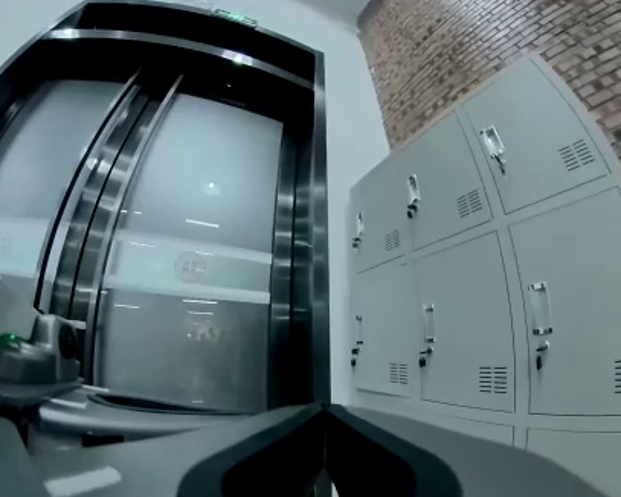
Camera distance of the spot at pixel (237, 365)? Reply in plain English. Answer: The depth is 32.1 inches.
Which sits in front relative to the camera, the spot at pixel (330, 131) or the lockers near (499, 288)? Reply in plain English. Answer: The lockers near (499, 288), I think.
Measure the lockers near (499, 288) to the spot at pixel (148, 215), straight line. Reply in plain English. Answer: I'd say 48.0 inches.
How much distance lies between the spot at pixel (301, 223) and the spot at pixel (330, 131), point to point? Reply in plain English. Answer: 23.2 inches or so.
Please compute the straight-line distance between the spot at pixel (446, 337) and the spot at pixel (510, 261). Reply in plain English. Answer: approx 9.7 inches
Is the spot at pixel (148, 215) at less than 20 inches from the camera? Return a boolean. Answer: false
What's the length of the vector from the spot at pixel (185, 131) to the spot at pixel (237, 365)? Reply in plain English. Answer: Somewhere around 45.8 inches.
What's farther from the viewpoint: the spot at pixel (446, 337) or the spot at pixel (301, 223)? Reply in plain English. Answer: The spot at pixel (301, 223) is deeper.
